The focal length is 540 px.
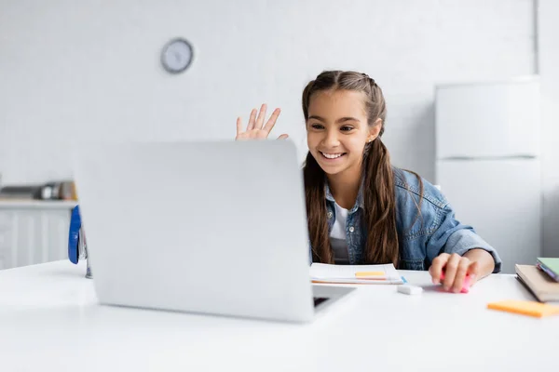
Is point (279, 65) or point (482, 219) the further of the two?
point (279, 65)

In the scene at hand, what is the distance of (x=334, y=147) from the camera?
1.63m

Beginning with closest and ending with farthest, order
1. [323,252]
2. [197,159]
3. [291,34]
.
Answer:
[197,159] → [323,252] → [291,34]

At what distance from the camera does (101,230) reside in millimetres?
830

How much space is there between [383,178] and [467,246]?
0.42 m

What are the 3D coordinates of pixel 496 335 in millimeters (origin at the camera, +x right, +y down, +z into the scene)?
(280, 194, 693)

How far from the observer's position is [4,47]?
4562 millimetres

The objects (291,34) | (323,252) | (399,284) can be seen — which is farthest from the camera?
(291,34)

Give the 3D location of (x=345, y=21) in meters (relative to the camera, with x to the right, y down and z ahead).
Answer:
(0.45, -1.12, 3.65)

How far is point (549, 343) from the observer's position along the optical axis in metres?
0.66

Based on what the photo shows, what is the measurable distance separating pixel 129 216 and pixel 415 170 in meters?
2.99

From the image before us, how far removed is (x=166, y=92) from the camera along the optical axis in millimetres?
4109

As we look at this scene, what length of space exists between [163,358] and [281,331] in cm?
16

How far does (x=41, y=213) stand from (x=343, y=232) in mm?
3002

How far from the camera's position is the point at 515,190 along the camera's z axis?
302cm

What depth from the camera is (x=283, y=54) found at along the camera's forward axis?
12.5 ft

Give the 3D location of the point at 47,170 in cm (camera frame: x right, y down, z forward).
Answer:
(-191, -13, 441)

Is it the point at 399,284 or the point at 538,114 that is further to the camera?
the point at 538,114

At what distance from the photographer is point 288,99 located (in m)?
3.79

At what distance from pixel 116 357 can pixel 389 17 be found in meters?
3.34

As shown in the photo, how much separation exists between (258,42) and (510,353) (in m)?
3.50

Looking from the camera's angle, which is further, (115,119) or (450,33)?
(115,119)

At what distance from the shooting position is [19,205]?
156 inches
